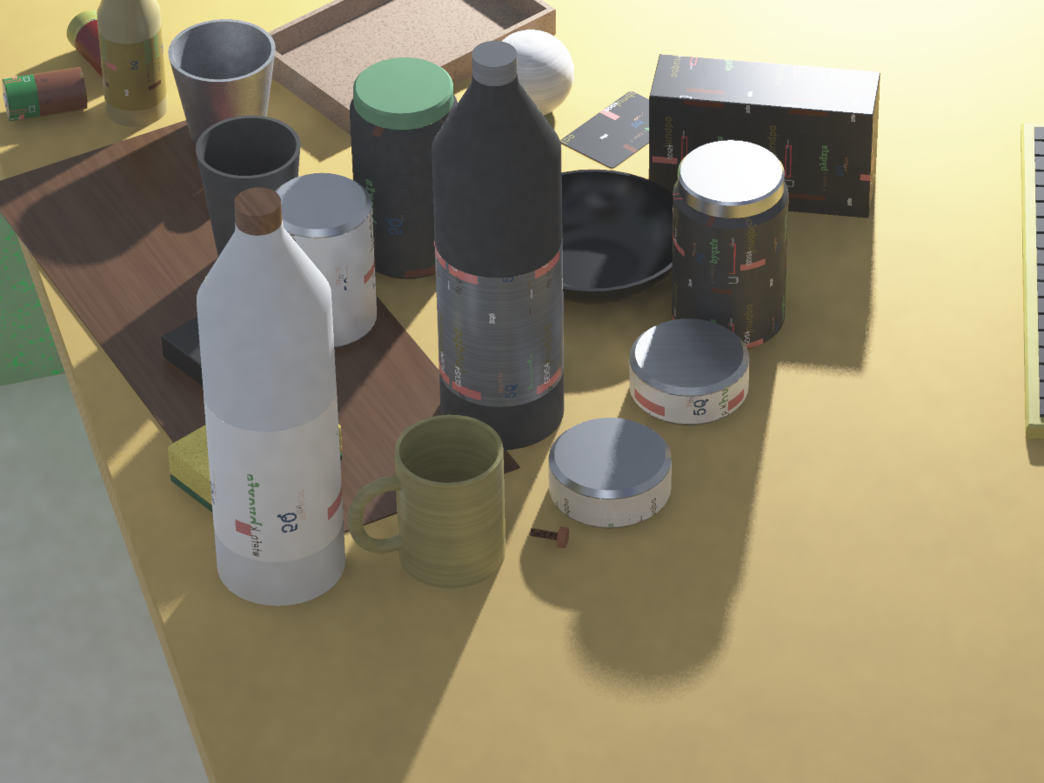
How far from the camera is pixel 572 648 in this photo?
9.832ft

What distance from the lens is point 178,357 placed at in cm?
321.6

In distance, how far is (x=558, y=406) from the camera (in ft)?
10.36

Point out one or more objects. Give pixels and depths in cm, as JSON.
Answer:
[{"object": "jar", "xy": [399, 157], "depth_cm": 322.4}, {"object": "cup", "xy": [222, 71], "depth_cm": 344.4}]

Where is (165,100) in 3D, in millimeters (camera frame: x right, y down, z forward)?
(-275, -225, 3460)

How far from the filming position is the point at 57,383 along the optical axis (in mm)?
4182

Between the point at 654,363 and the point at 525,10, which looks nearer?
the point at 654,363

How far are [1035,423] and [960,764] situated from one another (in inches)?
13.11

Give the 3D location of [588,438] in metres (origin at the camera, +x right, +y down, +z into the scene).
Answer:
(0.046, 0.032, 3.109)

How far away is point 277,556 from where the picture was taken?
9.848 ft

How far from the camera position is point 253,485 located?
2963mm

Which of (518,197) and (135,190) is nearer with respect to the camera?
(518,197)

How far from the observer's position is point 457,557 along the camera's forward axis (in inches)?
119.13

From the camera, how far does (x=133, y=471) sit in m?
3.14

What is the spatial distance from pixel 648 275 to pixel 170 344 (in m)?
0.36

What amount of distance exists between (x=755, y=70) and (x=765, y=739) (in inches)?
24.32

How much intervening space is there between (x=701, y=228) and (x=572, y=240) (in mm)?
190

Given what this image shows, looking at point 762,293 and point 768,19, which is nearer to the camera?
point 762,293
